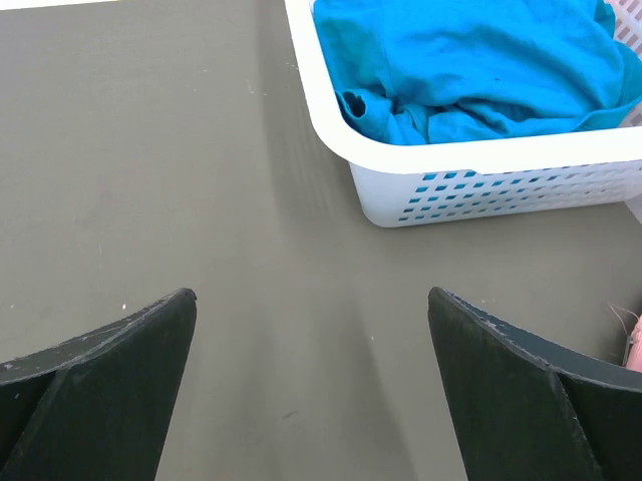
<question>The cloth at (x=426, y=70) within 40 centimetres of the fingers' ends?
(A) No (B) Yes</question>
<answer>B</answer>
